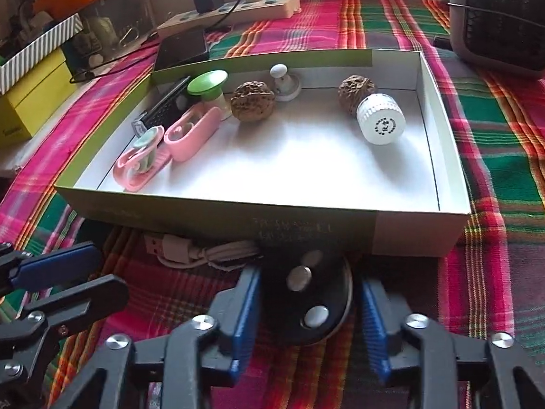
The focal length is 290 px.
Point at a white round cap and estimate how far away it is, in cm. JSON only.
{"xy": [380, 117], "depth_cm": 16.1}
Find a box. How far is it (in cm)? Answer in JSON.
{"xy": [296, 175], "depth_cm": 17.0}
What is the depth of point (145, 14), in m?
0.496
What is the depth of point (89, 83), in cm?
38.1
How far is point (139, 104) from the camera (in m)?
0.227
